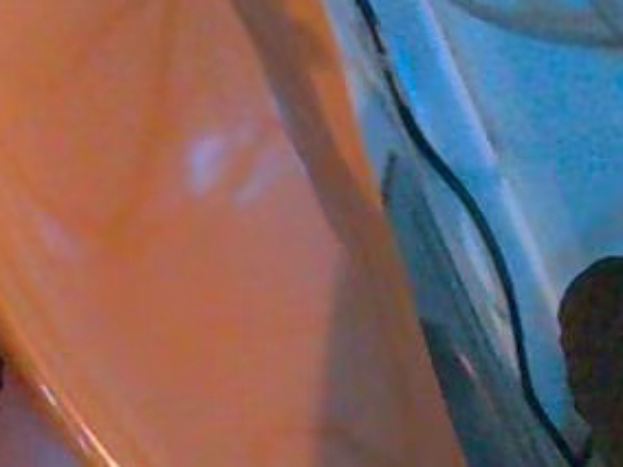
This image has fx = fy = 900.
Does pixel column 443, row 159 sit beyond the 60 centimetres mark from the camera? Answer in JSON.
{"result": false}

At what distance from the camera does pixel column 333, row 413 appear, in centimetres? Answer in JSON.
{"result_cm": 17.8}

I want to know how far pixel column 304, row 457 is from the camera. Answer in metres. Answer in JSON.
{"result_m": 0.156}

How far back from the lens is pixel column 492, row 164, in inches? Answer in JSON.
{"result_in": 19.3}

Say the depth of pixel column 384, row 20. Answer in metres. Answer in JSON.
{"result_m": 0.454}

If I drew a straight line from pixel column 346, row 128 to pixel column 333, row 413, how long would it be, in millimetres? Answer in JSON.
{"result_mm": 109}

